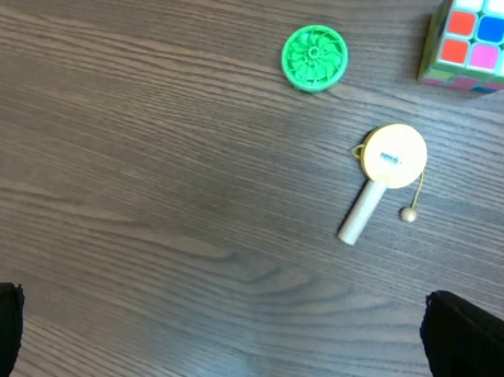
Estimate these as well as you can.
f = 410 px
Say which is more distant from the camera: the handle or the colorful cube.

The handle

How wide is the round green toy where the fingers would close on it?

5.2 cm

